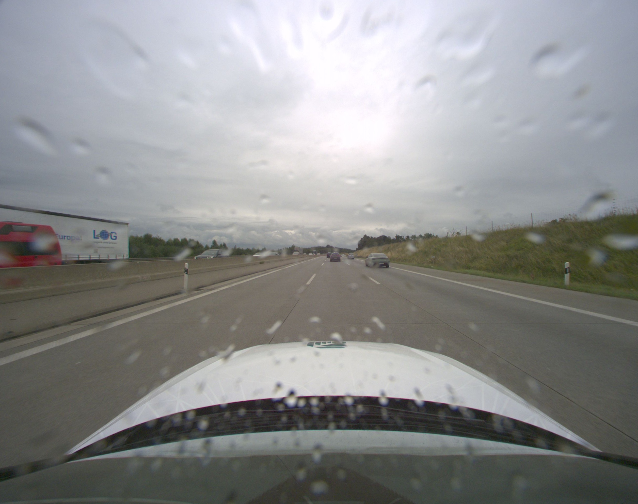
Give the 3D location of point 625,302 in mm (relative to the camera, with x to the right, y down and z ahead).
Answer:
(8477, 1449, 6707)

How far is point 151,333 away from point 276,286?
20.6ft

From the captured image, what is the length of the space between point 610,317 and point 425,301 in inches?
150

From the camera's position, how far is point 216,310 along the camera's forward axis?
21.3 ft

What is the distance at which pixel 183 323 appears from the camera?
17.3ft

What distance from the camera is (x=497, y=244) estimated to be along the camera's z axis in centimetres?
2214

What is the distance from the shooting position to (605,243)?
13090mm

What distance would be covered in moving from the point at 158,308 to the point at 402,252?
45.8 meters

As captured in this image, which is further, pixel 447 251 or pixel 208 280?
pixel 447 251

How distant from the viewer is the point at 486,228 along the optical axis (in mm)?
27063

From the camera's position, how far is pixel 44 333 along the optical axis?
15.6 feet

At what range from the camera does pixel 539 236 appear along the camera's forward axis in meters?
18.2

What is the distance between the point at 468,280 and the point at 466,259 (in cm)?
1377

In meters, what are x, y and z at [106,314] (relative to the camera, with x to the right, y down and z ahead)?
(-5.82, 1.70, 6.40)

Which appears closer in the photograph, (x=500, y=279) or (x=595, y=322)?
(x=595, y=322)

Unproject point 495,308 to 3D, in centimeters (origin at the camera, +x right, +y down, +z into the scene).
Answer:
(454, 151, 629)

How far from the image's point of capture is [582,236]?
15128mm

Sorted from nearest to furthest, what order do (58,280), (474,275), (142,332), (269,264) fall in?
1. (142,332)
2. (58,280)
3. (474,275)
4. (269,264)

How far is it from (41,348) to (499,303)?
10.2 metres

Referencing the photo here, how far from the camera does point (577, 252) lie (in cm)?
1396

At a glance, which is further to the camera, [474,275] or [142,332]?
[474,275]

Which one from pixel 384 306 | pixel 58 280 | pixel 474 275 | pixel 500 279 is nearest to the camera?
pixel 384 306

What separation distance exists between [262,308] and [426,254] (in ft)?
110
